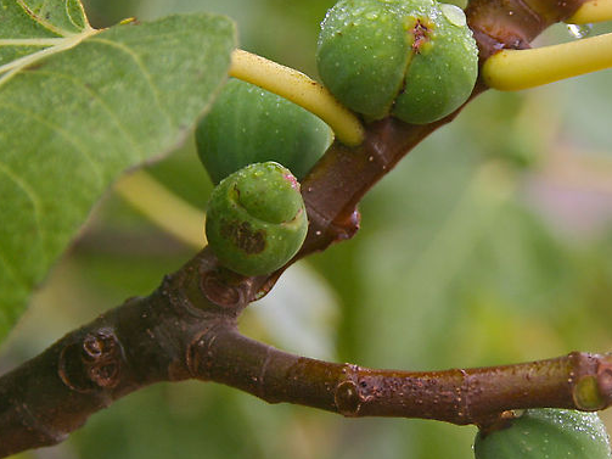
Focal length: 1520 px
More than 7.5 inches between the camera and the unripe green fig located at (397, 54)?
Yes

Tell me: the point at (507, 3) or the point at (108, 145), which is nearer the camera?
point at (108, 145)

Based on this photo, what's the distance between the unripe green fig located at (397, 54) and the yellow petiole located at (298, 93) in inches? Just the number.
0.8

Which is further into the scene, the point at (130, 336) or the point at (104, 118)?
point at (130, 336)

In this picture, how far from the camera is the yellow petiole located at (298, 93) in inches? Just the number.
10.9

